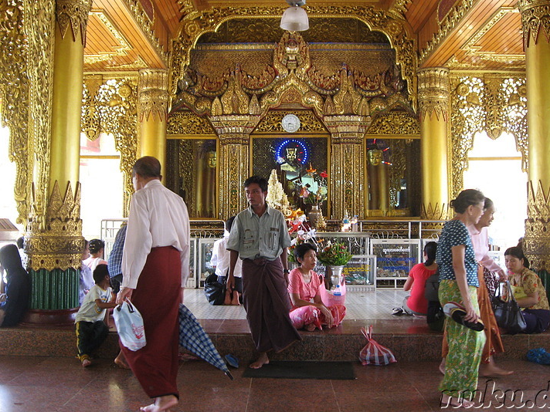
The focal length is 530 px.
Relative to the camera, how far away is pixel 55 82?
16.4ft

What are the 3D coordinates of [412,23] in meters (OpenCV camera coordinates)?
(2.42, -3.21, 9.37)

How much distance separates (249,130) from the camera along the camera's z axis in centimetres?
990

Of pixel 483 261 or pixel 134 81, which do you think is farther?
pixel 134 81

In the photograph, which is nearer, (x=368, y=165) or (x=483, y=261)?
(x=483, y=261)

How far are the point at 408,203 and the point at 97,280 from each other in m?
6.65

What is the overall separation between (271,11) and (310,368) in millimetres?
7015

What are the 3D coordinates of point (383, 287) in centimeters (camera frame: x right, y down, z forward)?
(173, 130, 849)

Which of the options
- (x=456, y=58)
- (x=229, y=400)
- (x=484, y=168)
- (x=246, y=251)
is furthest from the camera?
(x=484, y=168)

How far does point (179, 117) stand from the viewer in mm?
9930

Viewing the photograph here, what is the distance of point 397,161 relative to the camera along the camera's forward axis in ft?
32.2

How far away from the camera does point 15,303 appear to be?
4.68 m

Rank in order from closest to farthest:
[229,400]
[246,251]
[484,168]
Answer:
[229,400] < [246,251] < [484,168]

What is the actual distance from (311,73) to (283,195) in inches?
97.8

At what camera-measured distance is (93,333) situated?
4.33 meters

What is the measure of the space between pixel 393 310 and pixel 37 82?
13.9 feet

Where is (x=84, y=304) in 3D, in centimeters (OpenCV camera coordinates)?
(-154, 80, 430)

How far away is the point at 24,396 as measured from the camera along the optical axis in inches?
135

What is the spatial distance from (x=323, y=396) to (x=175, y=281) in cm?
125

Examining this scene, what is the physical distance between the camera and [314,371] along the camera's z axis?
407cm

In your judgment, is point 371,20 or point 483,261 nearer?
point 483,261

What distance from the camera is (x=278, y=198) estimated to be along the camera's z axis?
29.2 feet

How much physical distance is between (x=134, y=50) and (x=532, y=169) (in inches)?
242
